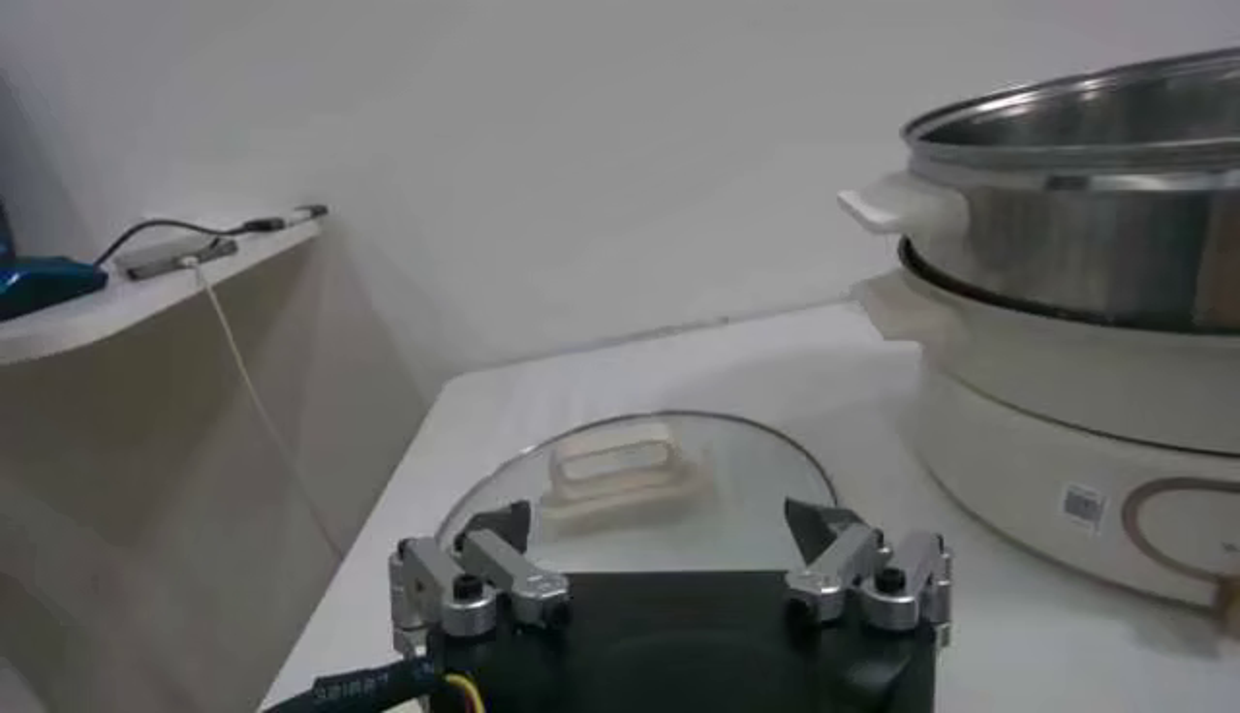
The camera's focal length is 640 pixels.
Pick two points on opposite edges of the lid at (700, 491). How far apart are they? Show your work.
True size ≈ 27.6 cm
Edges: (471, 491), (832, 491)
Apparent size = 832 - 471 = 361 px
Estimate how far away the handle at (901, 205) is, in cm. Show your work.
True size ≈ 6.7 cm
Edges: (841, 205), (967, 205)
Apparent size = 967 - 841 = 126 px
Depth = focal length * true size / apparent size = 640 * 6.7 / 126 = 34.0 cm
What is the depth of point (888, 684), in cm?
12.7
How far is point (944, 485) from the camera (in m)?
0.40
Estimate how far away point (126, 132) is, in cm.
67.4
